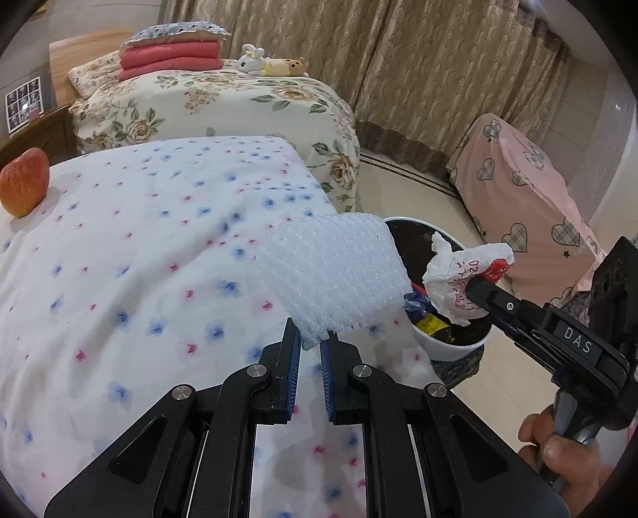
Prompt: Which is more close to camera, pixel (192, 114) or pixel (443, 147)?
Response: pixel (192, 114)

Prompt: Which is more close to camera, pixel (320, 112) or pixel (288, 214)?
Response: pixel (288, 214)

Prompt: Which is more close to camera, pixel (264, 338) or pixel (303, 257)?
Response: pixel (303, 257)

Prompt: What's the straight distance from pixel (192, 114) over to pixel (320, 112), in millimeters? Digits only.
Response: 477

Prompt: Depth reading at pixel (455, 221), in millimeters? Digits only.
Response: 1432

